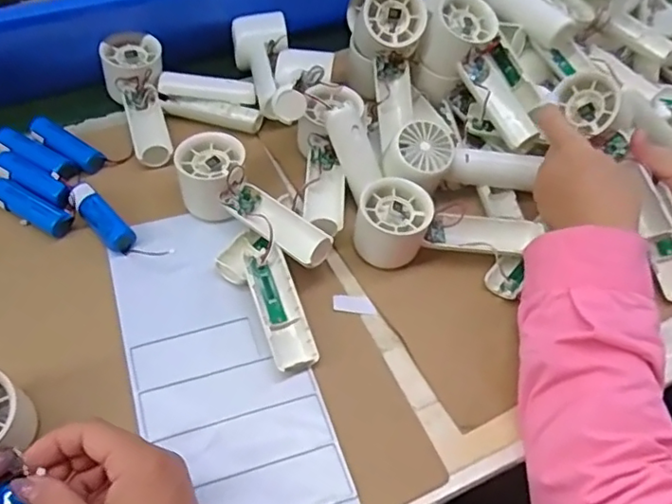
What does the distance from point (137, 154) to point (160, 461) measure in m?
0.299

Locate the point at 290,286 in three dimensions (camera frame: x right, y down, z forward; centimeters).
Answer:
(-3.5, 2.6, 44.3)

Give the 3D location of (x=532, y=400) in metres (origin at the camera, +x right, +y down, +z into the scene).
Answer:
(0.130, 0.099, 0.399)

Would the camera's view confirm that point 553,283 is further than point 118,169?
No

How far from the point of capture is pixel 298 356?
1.382 ft

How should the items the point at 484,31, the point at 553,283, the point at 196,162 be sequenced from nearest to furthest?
1. the point at 553,283
2. the point at 196,162
3. the point at 484,31

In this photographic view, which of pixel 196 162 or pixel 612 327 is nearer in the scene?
pixel 612 327

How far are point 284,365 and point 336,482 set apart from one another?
8.6 cm

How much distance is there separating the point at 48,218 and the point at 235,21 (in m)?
0.289

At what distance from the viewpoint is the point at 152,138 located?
52.9 cm

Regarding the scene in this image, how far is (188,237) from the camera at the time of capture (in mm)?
494

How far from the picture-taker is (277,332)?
43.0 cm

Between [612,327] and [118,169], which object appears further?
[118,169]

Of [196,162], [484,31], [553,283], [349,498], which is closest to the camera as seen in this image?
[349,498]

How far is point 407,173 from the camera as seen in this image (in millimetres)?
500

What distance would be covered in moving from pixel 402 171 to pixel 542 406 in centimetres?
21.5

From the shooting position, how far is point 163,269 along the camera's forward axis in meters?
0.471

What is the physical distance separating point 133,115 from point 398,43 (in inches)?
10.23

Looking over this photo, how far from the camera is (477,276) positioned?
0.489 m

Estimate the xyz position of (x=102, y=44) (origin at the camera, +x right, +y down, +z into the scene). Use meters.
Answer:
(-0.227, -0.202, 0.555)

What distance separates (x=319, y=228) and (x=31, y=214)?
0.790 feet

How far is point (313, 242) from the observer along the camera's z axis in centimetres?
43.9

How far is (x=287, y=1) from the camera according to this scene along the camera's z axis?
637 mm
